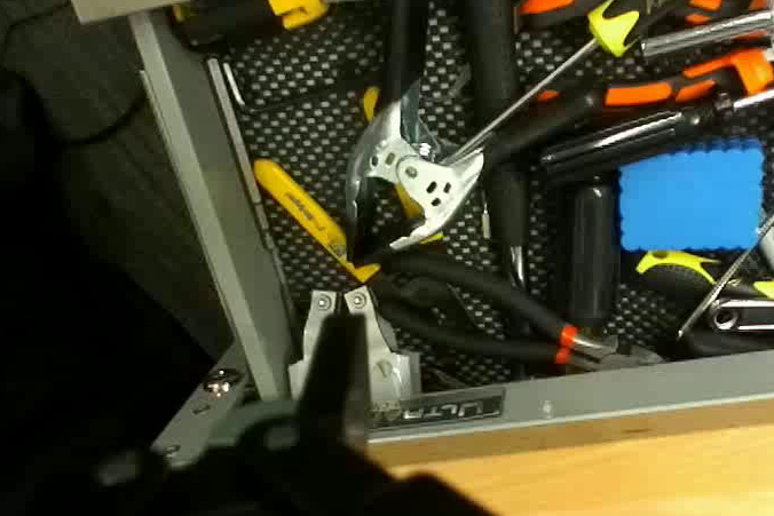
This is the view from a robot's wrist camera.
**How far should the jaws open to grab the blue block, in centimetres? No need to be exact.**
6

